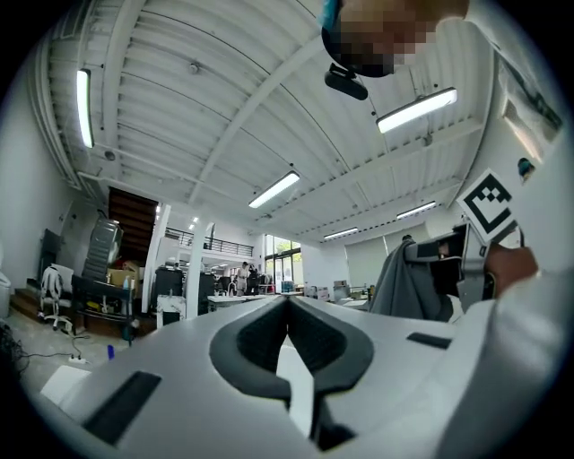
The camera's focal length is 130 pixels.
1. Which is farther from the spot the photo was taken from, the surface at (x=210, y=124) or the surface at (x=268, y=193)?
The surface at (x=268, y=193)
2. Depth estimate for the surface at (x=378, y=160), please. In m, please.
1.94 meters
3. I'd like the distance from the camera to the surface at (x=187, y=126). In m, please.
1.32 meters
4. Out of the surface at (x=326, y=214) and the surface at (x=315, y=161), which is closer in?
The surface at (x=315, y=161)
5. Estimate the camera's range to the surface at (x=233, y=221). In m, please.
3.57 meters
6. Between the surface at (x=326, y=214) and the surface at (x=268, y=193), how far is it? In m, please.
2.23 meters
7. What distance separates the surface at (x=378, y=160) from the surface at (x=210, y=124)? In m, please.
2.68 meters
